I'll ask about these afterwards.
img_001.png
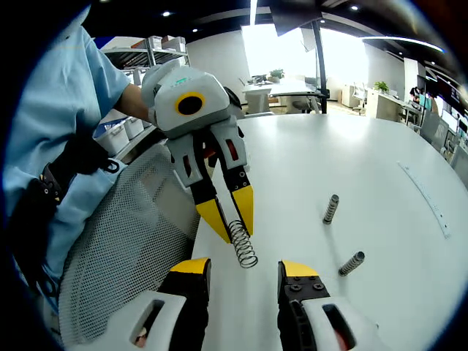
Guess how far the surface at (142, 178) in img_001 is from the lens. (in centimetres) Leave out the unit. 24.6
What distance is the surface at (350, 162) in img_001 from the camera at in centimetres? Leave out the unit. 32.9
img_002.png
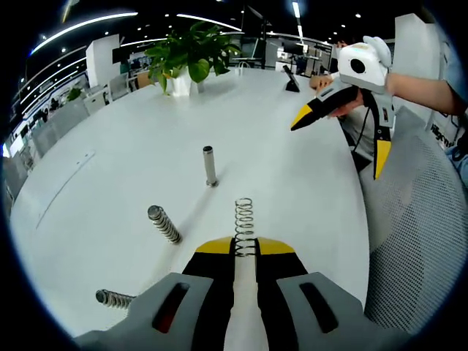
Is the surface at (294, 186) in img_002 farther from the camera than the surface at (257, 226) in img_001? No
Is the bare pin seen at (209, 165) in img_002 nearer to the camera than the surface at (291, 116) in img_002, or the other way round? bare pin seen at (209, 165) in img_002
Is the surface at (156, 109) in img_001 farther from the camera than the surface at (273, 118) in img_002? No
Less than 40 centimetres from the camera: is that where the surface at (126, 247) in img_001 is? Yes
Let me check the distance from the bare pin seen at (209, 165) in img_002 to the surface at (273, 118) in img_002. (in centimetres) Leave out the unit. 26.9
